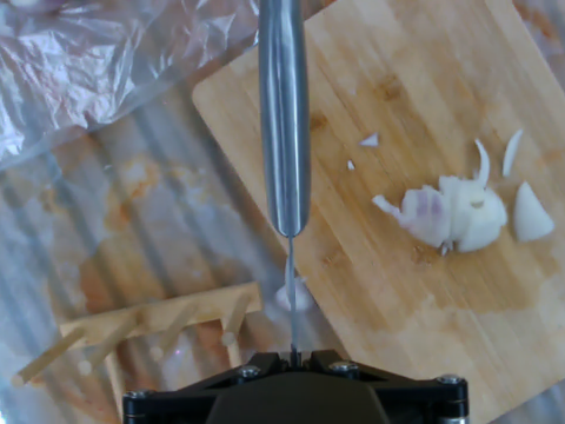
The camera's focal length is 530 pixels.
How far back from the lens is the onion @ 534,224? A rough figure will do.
0.40 m.
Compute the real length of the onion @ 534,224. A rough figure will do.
0.03 m.
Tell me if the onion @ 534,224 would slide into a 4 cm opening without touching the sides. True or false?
True.
